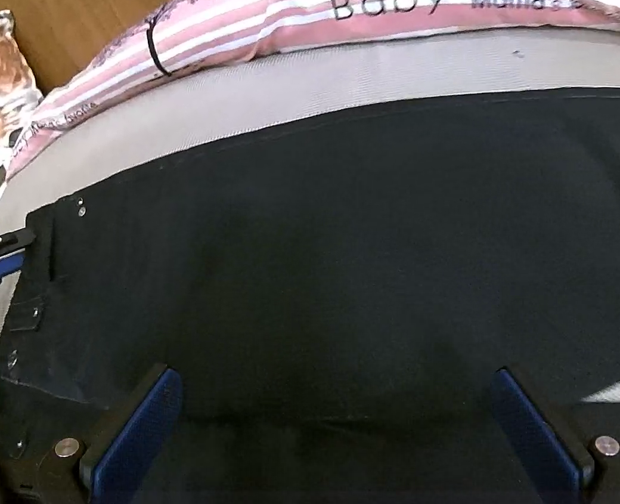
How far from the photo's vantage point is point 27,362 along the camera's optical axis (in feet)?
0.734

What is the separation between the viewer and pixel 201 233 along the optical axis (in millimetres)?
230

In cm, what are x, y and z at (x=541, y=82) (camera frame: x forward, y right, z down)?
(21.0, 16.7, -12.7)

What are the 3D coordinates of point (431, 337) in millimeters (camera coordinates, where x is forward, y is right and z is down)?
(154, 54, 38)

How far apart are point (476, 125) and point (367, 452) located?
197 mm

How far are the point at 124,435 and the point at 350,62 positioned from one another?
0.296 metres

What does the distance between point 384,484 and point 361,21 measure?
31.8 centimetres

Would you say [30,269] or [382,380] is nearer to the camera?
[382,380]

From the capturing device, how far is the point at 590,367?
124 millimetres

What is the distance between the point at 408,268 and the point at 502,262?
4.7 cm

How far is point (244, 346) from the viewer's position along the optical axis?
0.182 m

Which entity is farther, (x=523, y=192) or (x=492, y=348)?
(x=523, y=192)

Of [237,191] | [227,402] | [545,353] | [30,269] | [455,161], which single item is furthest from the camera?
[30,269]

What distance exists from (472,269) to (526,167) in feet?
0.245

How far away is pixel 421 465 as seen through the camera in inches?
5.14

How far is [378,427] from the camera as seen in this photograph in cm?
14.3

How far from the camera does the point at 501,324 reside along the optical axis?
0.484 ft

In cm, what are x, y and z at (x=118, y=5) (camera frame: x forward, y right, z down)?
(42.5, -30.9, -38.7)

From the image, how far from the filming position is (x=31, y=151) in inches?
17.22

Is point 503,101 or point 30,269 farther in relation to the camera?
point 30,269

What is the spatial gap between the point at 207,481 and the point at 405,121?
241 mm

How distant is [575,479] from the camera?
52mm

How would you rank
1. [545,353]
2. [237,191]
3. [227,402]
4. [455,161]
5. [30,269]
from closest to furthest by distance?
[545,353], [227,402], [455,161], [237,191], [30,269]
